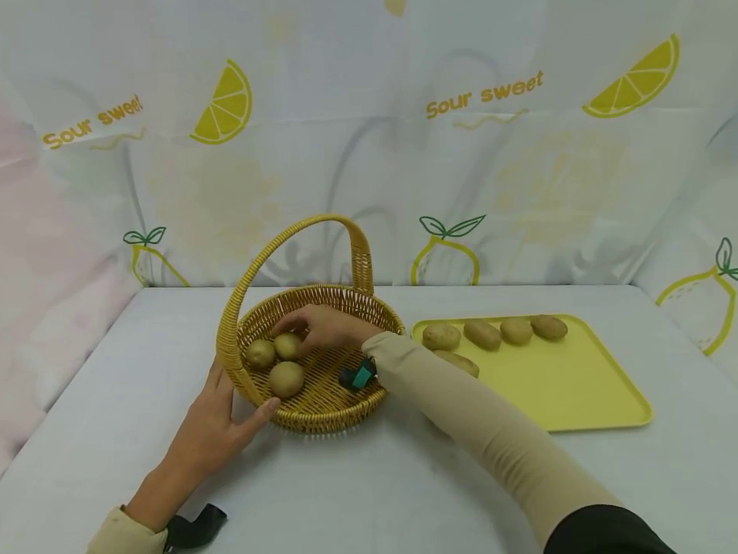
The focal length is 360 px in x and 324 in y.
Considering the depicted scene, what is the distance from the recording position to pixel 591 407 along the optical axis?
1.635ft

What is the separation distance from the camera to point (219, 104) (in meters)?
0.488

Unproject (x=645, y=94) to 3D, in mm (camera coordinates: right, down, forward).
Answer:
(376, -276, 509)

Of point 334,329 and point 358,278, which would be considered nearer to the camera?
point 334,329

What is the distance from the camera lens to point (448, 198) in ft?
1.982

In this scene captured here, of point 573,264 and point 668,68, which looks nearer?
point 668,68

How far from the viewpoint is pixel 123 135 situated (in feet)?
1.805

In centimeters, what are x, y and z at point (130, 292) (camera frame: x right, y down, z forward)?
(-44.6, 3.2, 66.6)

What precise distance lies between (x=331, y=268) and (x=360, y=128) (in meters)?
0.280

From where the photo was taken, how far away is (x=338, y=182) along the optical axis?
0.590 meters

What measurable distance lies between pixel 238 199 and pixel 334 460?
1.501 ft

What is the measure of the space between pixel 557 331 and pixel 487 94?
0.404 metres

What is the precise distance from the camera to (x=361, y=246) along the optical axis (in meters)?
0.502

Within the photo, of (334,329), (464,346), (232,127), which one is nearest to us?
(334,329)

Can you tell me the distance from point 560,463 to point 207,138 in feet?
1.919

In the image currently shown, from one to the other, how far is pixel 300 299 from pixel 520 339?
14.03 inches

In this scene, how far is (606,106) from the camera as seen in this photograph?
52.2cm

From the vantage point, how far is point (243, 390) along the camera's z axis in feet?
1.292

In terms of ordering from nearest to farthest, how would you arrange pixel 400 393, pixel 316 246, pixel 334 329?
1. pixel 400 393
2. pixel 334 329
3. pixel 316 246

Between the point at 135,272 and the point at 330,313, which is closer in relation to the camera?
the point at 330,313

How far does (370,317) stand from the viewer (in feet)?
1.928

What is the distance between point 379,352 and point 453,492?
193mm

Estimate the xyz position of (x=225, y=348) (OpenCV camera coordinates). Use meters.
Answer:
(-0.136, 0.076, 0.340)
